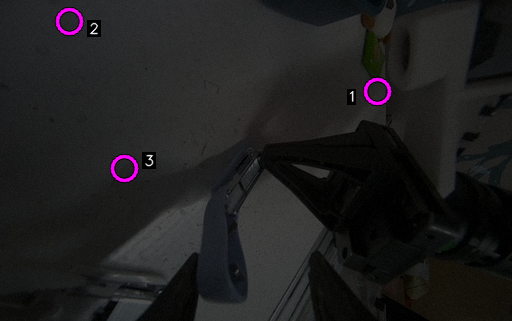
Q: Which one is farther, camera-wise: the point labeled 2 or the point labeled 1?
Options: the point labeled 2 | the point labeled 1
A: the point labeled 1
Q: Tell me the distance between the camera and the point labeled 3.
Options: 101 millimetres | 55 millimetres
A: 101 millimetres
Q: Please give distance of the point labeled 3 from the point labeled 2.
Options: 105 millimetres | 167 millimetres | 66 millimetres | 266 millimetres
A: 66 millimetres
